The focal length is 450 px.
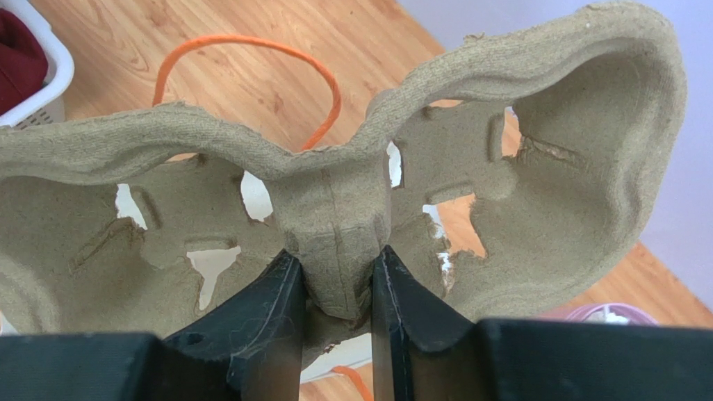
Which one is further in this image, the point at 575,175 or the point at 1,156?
the point at 575,175

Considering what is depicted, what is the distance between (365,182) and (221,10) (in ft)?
1.775

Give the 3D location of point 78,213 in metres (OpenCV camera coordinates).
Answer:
(-0.089, 0.004, 0.138)

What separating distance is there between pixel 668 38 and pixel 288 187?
0.337 feet

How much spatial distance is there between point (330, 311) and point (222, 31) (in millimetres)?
520

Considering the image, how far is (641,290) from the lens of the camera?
589 millimetres

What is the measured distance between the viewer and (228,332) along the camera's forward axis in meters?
0.075

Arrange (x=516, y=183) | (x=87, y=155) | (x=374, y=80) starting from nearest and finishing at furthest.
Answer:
(x=87, y=155) < (x=516, y=183) < (x=374, y=80)

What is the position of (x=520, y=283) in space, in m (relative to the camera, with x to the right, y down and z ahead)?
(0.057, 0.029, 0.160)

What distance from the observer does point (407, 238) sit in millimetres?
172

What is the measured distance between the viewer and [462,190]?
180 millimetres

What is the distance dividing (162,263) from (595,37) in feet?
0.499

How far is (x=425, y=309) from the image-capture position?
0.293ft

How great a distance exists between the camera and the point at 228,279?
161 mm

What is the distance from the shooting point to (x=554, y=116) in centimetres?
15.5

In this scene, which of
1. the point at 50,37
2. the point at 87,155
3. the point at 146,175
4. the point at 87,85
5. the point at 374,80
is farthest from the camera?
the point at 374,80

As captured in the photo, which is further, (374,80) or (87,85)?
(374,80)

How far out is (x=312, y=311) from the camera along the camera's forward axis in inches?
5.16

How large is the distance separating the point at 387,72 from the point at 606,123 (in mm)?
480

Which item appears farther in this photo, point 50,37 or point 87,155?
point 50,37

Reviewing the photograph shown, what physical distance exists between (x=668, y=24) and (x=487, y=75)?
0.165ft

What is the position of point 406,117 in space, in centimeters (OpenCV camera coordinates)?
(1.2, -2.0, 11.0)

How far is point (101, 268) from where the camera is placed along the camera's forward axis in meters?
0.147
